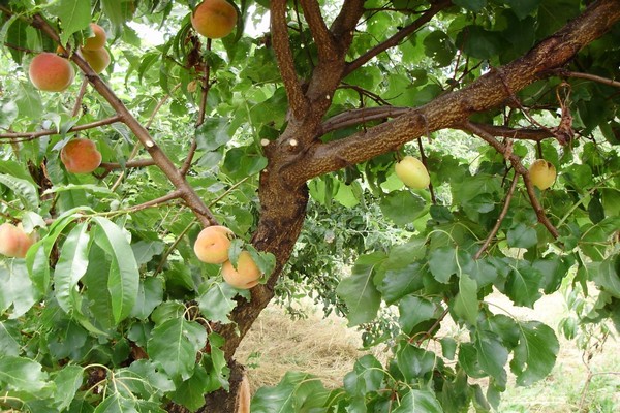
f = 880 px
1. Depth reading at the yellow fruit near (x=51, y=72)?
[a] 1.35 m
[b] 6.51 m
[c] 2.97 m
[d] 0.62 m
[a]
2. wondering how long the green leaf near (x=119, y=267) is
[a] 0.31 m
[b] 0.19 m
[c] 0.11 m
[c]
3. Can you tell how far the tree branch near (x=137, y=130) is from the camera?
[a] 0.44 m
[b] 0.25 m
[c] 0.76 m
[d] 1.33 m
[d]
